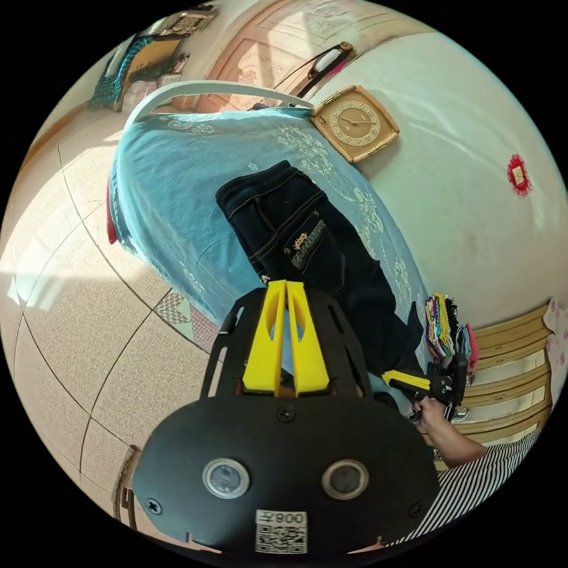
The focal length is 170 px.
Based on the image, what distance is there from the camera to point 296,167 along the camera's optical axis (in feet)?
1.907

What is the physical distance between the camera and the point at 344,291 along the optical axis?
0.503 metres

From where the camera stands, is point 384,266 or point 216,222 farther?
point 384,266

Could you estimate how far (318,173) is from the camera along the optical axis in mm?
677

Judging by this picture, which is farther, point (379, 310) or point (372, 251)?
point (372, 251)

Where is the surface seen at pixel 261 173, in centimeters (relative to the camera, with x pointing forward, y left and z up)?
(34.8, 6.3, 28.1)

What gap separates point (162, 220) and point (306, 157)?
0.716 meters

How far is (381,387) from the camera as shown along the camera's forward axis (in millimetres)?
580

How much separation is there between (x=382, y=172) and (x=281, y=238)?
4.576ft

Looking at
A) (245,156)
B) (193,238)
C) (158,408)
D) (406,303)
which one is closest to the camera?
(193,238)

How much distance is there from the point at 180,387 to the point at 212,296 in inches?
29.11

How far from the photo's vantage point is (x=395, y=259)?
1.035m

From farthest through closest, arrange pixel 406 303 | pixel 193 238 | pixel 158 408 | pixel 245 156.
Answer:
pixel 406 303, pixel 158 408, pixel 245 156, pixel 193 238

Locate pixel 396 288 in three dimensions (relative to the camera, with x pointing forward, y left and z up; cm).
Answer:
(90.3, -67.6, -0.2)

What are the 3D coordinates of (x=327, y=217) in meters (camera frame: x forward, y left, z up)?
(0.487, -0.125, 0.222)

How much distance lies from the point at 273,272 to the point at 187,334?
2.716 ft

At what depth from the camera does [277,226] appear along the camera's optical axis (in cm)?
35.6

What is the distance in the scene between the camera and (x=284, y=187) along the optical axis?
0.393 metres

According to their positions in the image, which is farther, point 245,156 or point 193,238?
point 245,156

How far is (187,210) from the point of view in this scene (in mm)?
295

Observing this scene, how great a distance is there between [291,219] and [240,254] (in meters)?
0.161

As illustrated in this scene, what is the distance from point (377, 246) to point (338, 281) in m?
0.569

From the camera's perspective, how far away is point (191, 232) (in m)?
0.302
